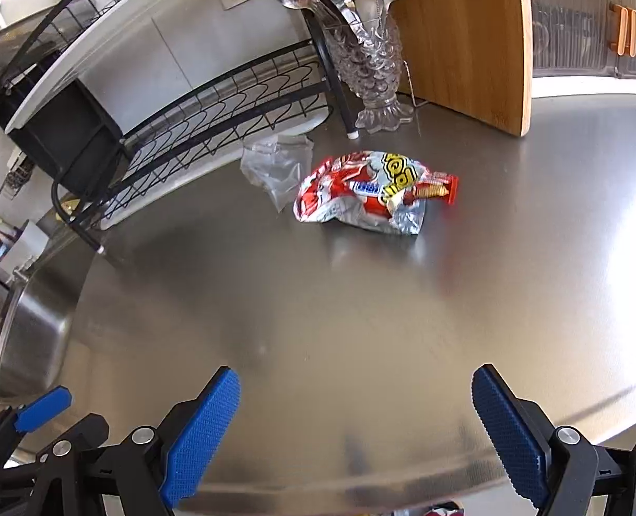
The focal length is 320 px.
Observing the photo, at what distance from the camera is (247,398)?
0.198 meters

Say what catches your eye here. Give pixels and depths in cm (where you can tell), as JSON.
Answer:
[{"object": "wooden board", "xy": [458, 21], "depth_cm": 21.4}, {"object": "crumpled clear plastic bag", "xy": [275, 167]}, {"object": "glass utensil holder", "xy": [375, 68]}, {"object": "black dish rack", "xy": [187, 115], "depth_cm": 50.4}, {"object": "steel counter", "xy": [406, 308], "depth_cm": 19.7}]

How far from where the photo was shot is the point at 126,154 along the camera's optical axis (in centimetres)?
52.0

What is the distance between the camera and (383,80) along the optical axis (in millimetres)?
280

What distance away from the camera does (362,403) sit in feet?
0.561

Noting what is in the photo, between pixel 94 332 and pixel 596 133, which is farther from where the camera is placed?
pixel 94 332

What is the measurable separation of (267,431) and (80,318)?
33.6 centimetres

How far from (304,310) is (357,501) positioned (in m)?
0.132

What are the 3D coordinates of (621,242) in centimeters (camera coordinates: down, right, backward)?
(-1.8, 22.3, -15.9)

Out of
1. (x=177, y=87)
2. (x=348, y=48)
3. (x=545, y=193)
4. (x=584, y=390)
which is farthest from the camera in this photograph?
(x=177, y=87)

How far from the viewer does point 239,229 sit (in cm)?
30.3

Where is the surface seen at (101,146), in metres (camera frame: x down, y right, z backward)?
(-0.206, -0.393, -0.456)

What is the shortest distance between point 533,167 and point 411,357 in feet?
0.658

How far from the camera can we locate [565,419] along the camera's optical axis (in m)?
0.118

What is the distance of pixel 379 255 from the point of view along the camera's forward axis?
22.9cm

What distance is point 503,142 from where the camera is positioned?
0.847 ft

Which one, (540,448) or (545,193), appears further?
(545,193)

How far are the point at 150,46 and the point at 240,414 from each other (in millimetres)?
572
